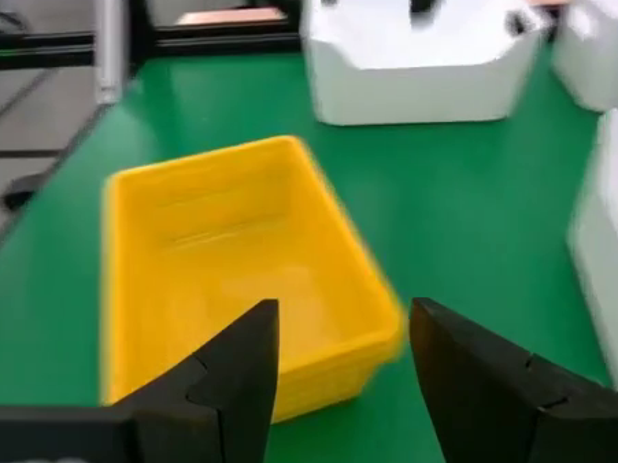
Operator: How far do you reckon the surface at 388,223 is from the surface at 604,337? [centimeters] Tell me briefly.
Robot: ~13.9 cm
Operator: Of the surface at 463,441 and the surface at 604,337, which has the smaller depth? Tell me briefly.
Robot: Closer: the surface at 463,441
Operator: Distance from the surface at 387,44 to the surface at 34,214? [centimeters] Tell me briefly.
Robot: That's roughly 36.5 cm.
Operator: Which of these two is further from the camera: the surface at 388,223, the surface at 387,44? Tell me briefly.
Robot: Looks like the surface at 387,44.
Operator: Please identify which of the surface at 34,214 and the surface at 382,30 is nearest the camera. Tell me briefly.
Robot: The closer one is the surface at 34,214.
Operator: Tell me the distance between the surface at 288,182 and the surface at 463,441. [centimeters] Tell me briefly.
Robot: That's roughly 22.3 cm.
